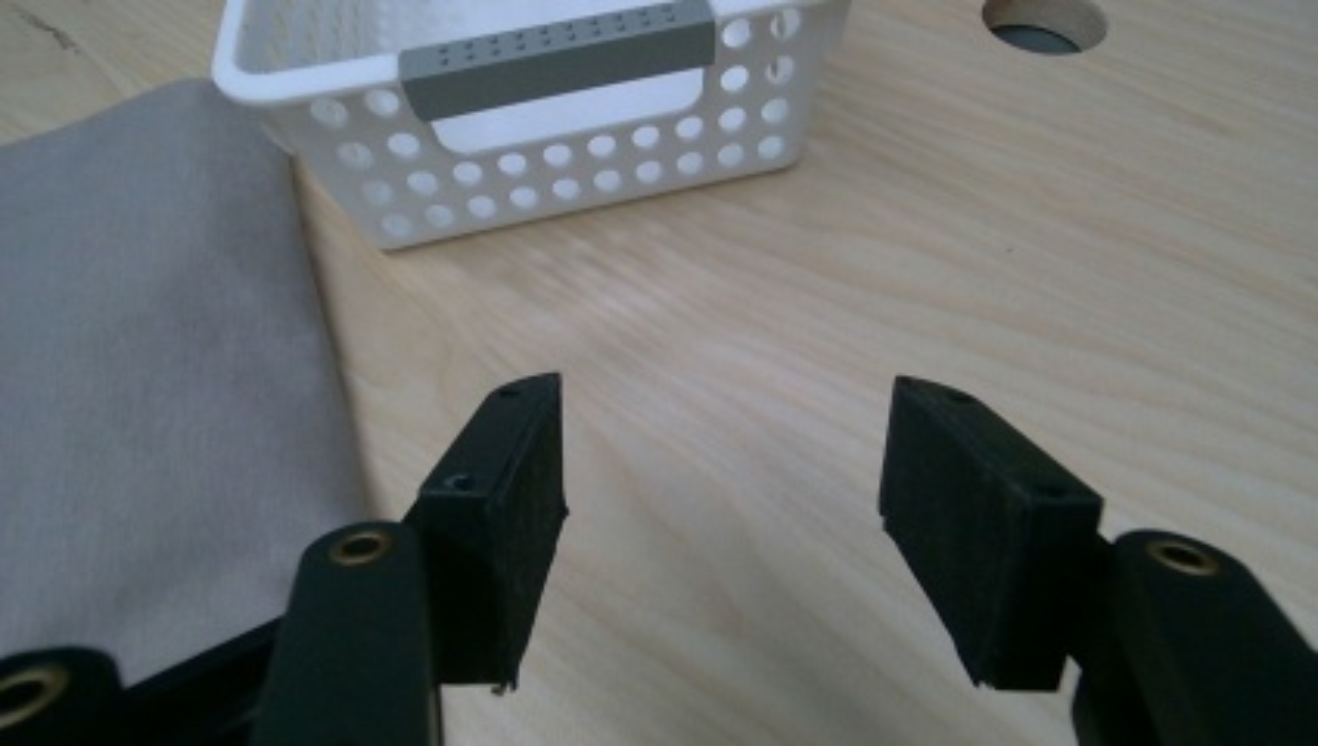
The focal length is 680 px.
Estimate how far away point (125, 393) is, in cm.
17.3
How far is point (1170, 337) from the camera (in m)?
0.198
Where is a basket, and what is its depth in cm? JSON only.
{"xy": [452, 69], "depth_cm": 16.4}
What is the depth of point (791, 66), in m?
0.196
